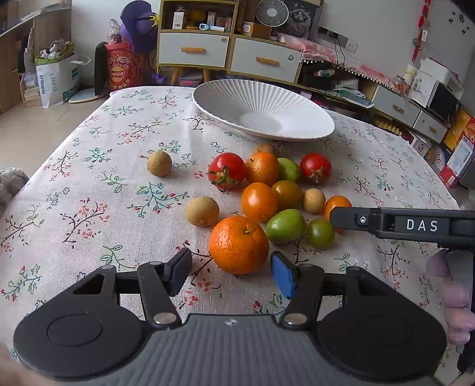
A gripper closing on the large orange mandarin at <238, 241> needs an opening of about 1.6 inches.
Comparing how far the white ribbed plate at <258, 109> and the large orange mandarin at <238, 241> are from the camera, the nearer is the large orange mandarin.
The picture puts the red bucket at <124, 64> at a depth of 37.9 inches.
